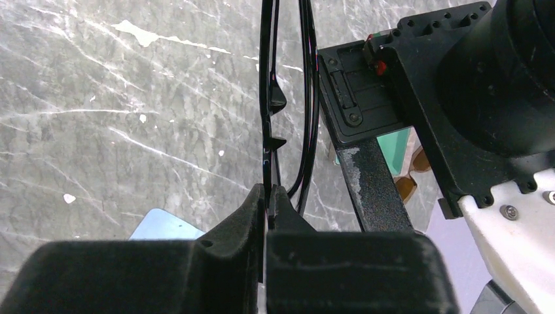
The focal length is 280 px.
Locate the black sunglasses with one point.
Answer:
(276, 98)

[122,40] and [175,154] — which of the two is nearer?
[122,40]

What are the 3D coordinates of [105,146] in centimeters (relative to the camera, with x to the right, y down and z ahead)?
(-18.0, -0.9, 28.5)

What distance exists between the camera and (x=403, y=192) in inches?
19.36

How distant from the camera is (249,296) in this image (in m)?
0.063

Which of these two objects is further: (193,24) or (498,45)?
(193,24)

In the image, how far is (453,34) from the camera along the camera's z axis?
0.419ft

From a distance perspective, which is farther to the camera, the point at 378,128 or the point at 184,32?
the point at 184,32

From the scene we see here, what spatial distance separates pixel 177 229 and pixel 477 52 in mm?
338

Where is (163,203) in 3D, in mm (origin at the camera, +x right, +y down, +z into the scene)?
(-138, 56, 329)

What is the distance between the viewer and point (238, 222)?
9.1cm

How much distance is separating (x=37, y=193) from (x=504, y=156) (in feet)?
1.183

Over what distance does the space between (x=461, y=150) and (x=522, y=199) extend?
1.20 inches

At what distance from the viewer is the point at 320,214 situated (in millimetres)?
452

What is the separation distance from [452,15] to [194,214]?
32.0 centimetres

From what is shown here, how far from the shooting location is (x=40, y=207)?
0.272 metres

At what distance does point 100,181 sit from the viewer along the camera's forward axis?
291mm

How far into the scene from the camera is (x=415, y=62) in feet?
0.402
